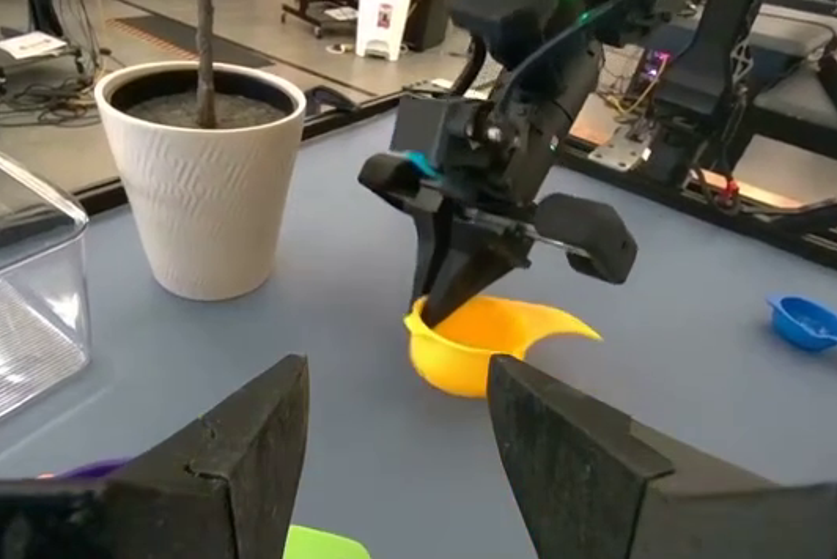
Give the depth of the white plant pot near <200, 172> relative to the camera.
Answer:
~296 millimetres
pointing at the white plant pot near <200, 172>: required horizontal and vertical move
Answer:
100 millimetres left, 17 millimetres up
